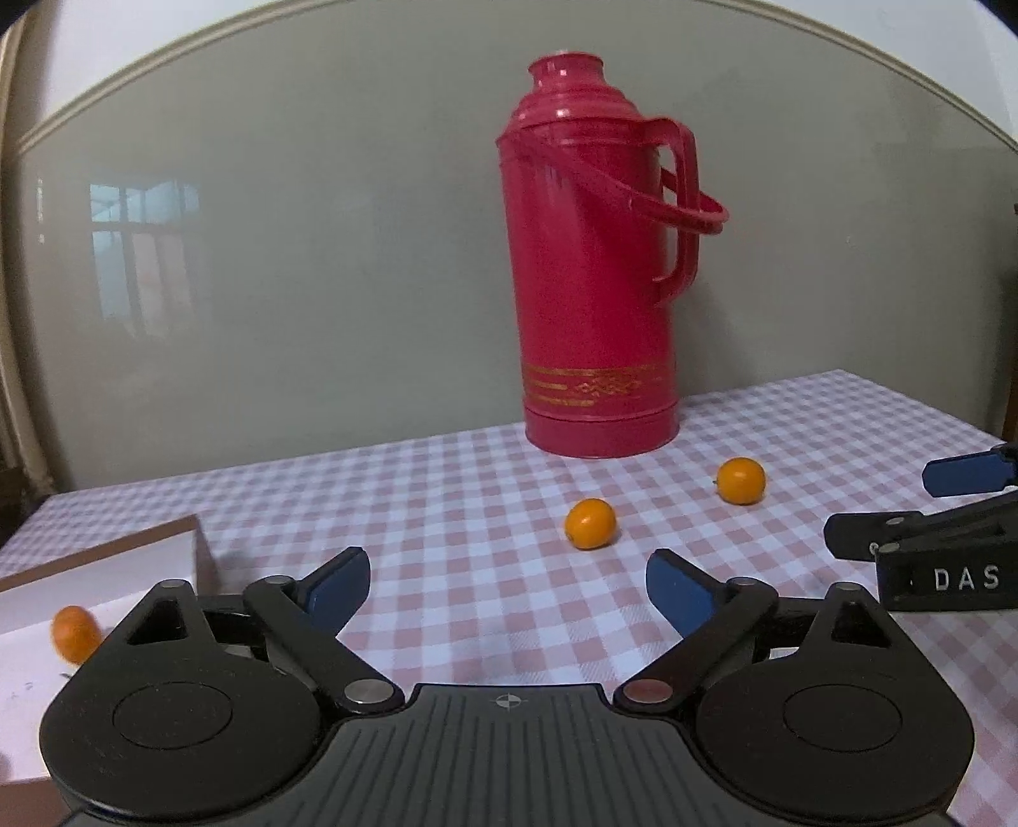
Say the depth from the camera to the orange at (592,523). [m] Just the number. 0.282
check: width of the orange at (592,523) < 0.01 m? no
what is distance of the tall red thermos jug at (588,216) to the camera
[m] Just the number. 0.338
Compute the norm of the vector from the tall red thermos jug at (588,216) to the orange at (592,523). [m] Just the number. 0.231
